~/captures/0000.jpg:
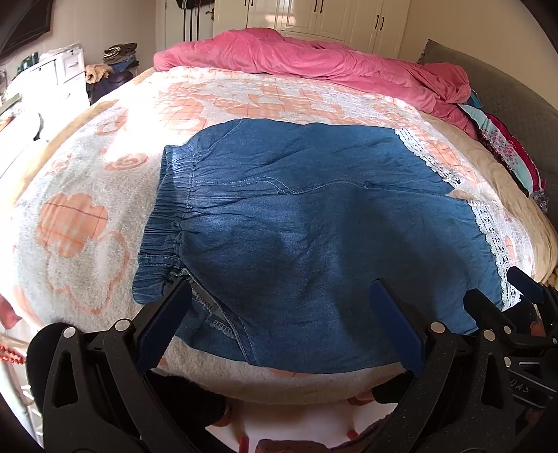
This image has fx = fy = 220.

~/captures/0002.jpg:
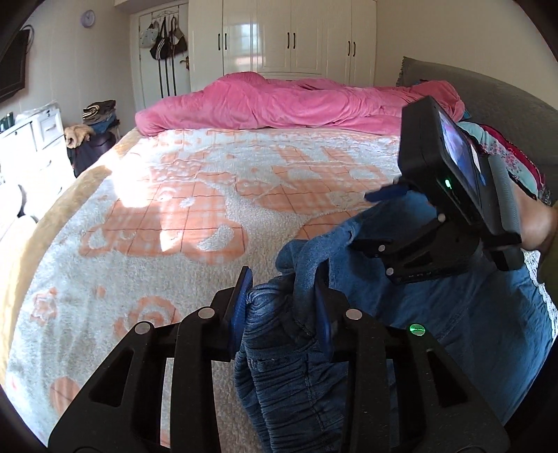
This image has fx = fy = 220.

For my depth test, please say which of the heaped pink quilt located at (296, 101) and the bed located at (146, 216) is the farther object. the heaped pink quilt
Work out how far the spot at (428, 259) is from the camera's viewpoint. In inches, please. 5.1 in
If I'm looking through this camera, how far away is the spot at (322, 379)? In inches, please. 4.8 in
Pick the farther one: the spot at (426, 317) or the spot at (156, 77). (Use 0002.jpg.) the spot at (156, 77)
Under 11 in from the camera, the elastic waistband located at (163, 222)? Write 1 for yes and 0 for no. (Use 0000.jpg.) 1
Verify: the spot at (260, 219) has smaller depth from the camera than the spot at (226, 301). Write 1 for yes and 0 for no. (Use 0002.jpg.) 0
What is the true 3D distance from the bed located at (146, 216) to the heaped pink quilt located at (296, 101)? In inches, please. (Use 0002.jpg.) 24.6 in
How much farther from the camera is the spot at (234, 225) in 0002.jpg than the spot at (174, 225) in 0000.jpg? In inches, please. 4.0 in
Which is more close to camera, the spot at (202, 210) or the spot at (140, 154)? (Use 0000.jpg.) the spot at (202, 210)
